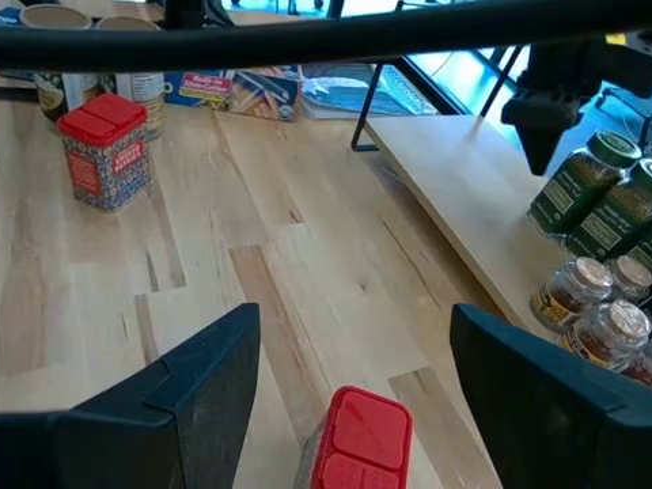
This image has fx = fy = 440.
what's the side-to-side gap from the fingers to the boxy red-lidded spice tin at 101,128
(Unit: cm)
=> Left by 18.7 centimetres
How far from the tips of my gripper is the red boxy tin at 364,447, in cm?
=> 15.0 centimetres
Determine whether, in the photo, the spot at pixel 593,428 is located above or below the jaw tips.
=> Below
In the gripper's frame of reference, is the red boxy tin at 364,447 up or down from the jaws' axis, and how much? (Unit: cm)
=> Down by 12.4 centimetres
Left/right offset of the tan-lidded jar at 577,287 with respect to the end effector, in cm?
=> Right by 19.3 centimetres
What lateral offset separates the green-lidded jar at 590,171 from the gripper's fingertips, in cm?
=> Right by 24.7 centimetres
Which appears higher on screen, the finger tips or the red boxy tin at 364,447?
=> The finger tips
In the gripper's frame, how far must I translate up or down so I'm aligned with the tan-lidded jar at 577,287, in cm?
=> Down by 9.3 centimetres
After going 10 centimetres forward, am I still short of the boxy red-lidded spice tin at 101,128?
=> Yep
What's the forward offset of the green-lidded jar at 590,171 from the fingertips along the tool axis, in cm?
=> 31.7 centimetres
